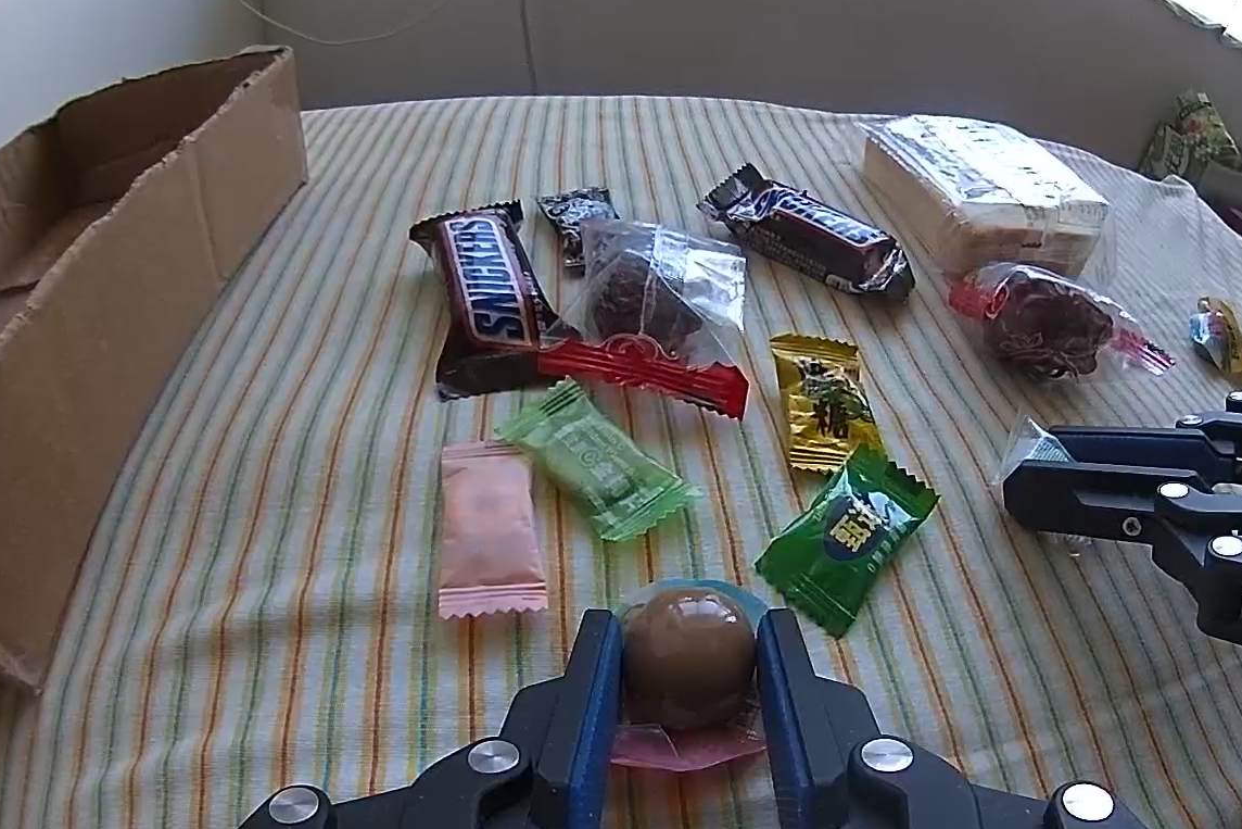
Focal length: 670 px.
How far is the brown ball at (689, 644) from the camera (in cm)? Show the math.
Physical size ≈ 2.6 cm
Opposite edges: (689, 587), (689, 729)
Size in the image = 729 - 587 = 142 px
Depth = focal length · physical size / size in the image = 670 · 2.6 / 142 = 12.3 cm
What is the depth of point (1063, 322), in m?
0.19
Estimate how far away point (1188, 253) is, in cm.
33.2
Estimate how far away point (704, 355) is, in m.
0.17
